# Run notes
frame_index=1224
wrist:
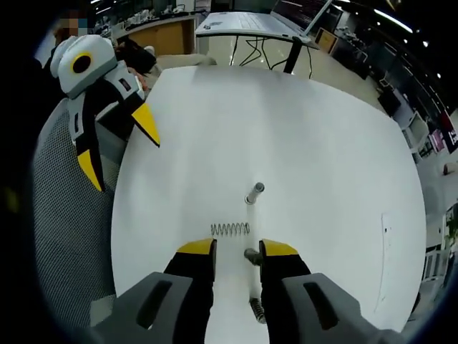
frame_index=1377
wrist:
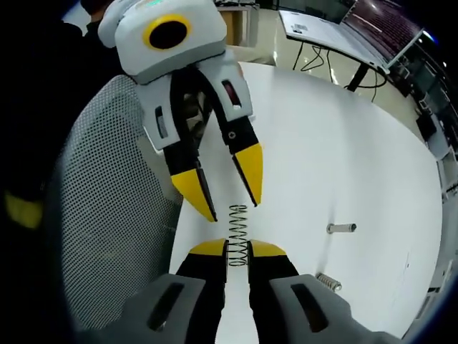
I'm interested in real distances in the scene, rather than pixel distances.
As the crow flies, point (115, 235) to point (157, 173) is 108 mm.
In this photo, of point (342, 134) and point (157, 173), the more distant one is point (342, 134).
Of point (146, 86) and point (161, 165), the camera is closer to point (146, 86).
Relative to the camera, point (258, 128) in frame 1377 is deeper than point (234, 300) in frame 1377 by 88 mm.
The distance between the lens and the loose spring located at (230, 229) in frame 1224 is 205 mm.
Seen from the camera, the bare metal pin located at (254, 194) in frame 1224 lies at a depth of 184 mm.
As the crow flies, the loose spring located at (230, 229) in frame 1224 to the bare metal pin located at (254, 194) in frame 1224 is 64 mm.
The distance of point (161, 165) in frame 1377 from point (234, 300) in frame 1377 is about 227 mm.
